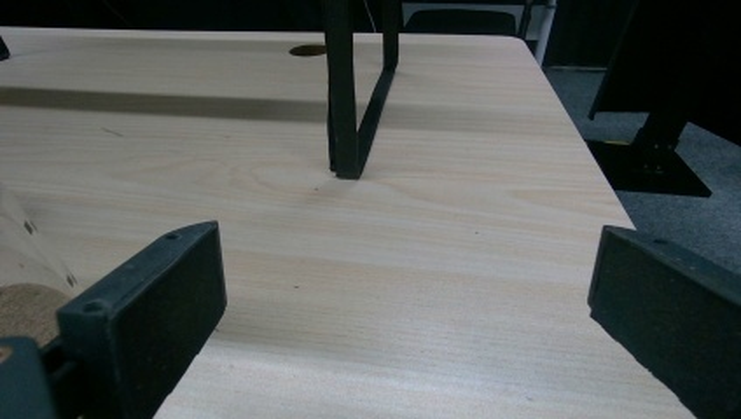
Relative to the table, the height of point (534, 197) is 0 centimeters.
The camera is 13 centimeters above the table.
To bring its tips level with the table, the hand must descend 5 centimeters.
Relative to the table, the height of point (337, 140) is 3 centimeters.
